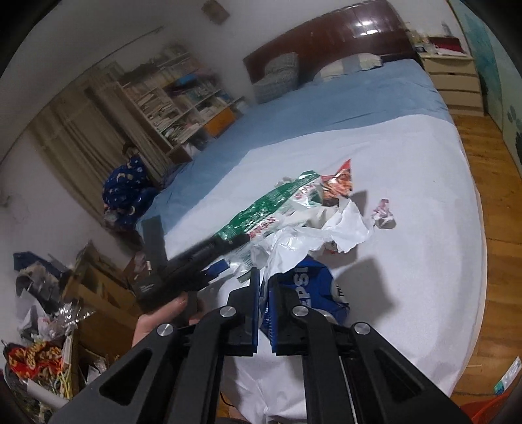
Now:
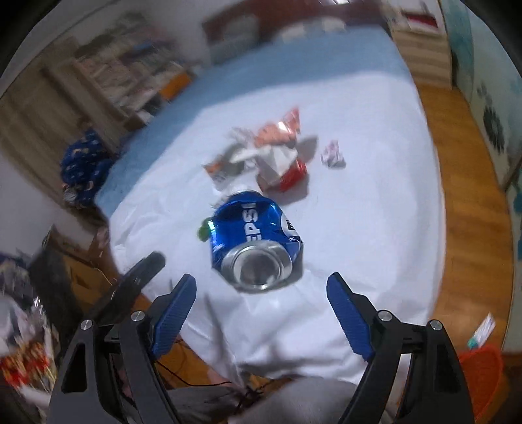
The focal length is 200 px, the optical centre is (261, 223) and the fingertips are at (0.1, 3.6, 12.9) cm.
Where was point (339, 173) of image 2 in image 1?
[389, 234]
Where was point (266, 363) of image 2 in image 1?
[299, 418]
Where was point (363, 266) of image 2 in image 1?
[407, 333]
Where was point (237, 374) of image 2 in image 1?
[266, 421]
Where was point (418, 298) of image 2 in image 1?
[453, 359]
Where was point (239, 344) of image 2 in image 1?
[275, 398]
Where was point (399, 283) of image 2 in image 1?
[438, 347]
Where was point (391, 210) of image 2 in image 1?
[440, 276]
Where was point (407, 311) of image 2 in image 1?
[441, 373]
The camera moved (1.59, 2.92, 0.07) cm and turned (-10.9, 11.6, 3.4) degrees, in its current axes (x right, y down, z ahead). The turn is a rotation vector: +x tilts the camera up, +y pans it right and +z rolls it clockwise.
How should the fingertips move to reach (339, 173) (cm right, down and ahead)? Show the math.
Same point in image 1: (389, 234)
Lens distortion: too large to triangulate
Estimated depth ≈ 26.9 cm
Right of the camera ≈ 11.3 cm
Down from the camera ≈ -7.2 cm
From the fingertips = (right, down, depth) − fingertips = (11.3, -7.2, 26.9) − (0.1, 3.6, 12.9) = (11.2, -10.8, 14.0) cm
Between the fingers? no
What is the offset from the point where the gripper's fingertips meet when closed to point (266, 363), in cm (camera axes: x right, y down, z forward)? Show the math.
Same point in image 1: (299, 418)
Lens distortion: too large to triangulate
Estimated depth ≈ 18.5 cm
Right of the camera ≈ 0.5 cm
Down from the camera ≈ 15.8 cm
From the fingertips = (right, down, depth) − fingertips = (0.5, 15.8, 18.5) − (0.1, 3.6, 12.9) = (0.4, 12.2, 5.6) cm
Between the fingers? no
